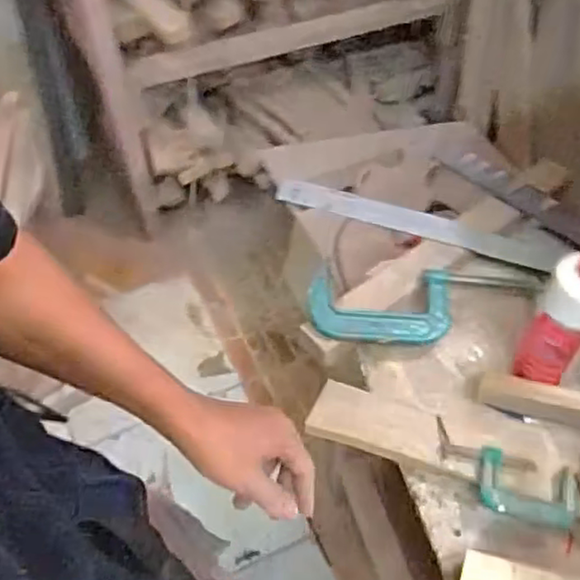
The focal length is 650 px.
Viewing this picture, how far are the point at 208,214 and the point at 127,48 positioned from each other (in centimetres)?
51.1

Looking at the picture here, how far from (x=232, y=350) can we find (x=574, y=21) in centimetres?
115.1

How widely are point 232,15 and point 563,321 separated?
1140 millimetres

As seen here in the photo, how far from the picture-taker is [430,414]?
69.4 centimetres

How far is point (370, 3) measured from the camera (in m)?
1.618

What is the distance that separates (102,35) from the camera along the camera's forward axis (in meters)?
1.388

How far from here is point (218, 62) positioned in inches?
60.11

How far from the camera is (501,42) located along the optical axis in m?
1.663

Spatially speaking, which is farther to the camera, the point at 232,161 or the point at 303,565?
the point at 232,161

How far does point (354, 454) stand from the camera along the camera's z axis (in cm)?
129.5

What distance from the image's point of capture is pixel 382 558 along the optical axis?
3.994 ft

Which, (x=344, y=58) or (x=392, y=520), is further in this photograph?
(x=344, y=58)

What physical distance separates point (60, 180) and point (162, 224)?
29.5 centimetres

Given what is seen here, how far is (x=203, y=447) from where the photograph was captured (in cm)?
50.7

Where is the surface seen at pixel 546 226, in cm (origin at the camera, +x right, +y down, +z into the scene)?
(35.2, -8.7, 88.1)

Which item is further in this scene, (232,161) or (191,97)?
(232,161)

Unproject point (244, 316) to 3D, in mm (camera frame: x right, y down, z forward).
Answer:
(-115, 68, 1662)

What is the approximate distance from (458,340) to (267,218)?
3.568 feet

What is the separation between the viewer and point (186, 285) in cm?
169.8

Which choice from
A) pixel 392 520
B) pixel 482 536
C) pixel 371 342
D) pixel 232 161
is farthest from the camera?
pixel 232 161

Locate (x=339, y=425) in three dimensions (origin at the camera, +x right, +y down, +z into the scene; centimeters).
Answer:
(5.4, 14.7, 70.5)

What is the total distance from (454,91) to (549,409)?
128.2cm

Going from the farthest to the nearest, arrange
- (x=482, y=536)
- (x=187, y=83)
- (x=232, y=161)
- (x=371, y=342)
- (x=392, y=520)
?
(x=232, y=161)
(x=187, y=83)
(x=392, y=520)
(x=371, y=342)
(x=482, y=536)
